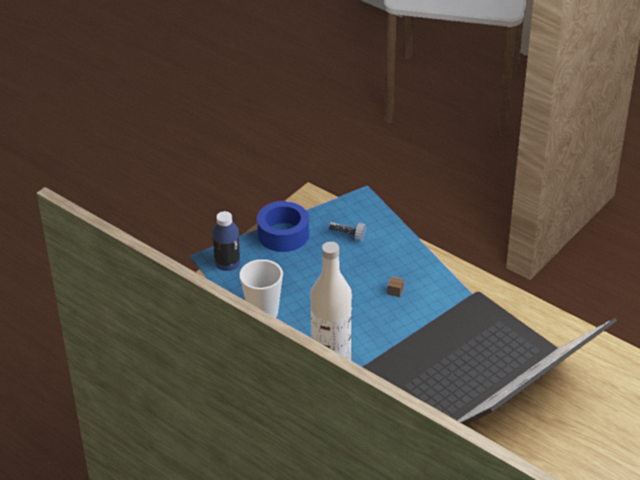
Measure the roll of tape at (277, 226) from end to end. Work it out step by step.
Actual size: about 10.5 cm
Edges: (258, 226), (308, 226)
Size in pixels = 308 - 258 = 50 px
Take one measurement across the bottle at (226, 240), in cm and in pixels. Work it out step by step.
Actual size: about 5.1 cm
Edges: (213, 242), (238, 240)
Size in pixels = sqrt((238 - 213)^2 + (242 - 240)^2) = 25 px
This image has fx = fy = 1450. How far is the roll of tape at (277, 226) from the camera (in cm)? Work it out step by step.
Distance from the camera = focal length * actual size / size in pixels = 1450 * 10.5 / 50 = 304.5 cm
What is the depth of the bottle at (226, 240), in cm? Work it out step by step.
Distance from the camera = focal length * actual size / size in pixels = 1450 * 5.1 / 25 = 295.8 cm
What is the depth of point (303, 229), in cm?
306.0
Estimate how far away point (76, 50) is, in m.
5.214
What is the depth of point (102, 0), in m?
5.458
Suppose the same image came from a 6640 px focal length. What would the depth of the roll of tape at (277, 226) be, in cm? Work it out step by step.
Distance from the camera = focal length * actual size / size in pixels = 6640 * 10.5 / 50 = 1394.4 cm
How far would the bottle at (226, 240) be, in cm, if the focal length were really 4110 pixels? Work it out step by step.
Distance from the camera = focal length * actual size / size in pixels = 4110 * 5.1 / 25 = 838.4 cm
